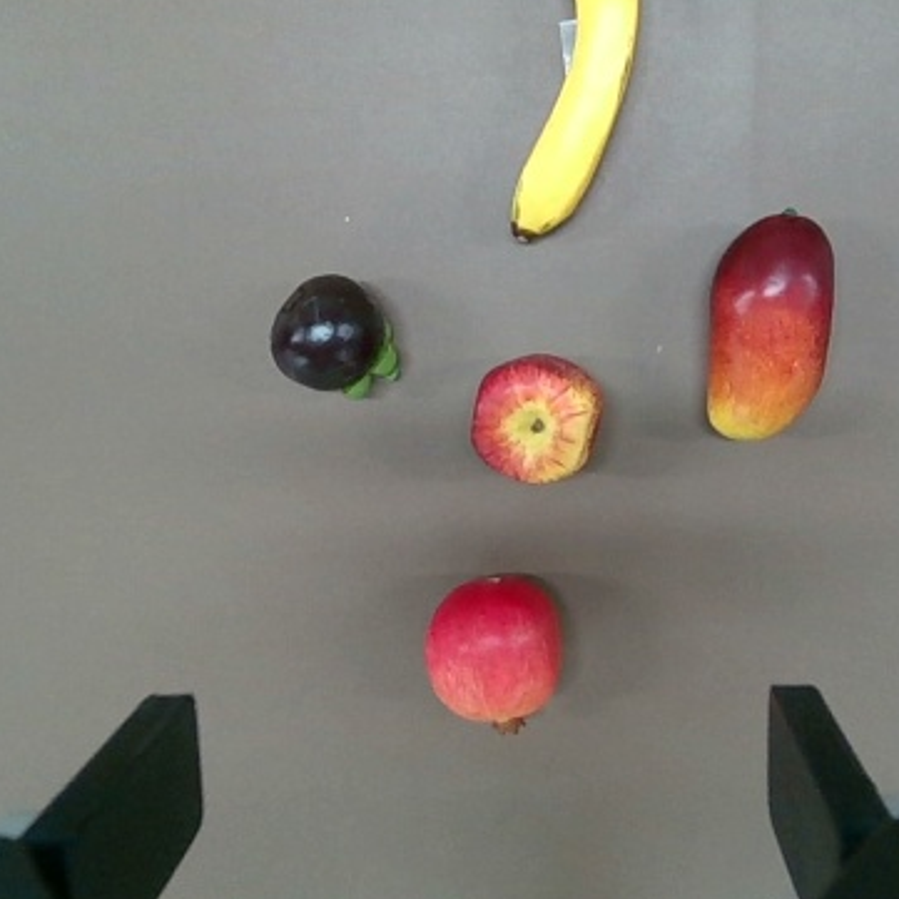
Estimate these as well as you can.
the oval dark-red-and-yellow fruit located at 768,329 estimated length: 4.5 inches.
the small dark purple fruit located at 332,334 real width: 2.2 inches.
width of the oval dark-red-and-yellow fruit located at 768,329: 2.4 inches.
